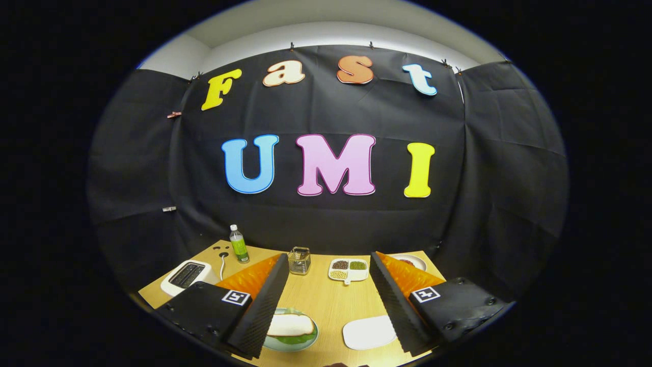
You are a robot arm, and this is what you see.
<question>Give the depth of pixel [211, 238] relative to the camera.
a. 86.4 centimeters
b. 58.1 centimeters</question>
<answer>a.</answer>
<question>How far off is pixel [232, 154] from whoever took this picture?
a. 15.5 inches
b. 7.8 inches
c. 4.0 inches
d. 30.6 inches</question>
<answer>d.</answer>
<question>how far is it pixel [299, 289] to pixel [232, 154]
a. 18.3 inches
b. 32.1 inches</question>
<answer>b.</answer>
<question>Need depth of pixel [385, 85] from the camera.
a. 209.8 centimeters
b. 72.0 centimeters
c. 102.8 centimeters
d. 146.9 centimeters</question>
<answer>b.</answer>
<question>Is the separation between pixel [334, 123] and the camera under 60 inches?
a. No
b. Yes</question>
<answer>b.</answer>
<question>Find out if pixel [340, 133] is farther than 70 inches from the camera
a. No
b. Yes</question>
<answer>a.</answer>
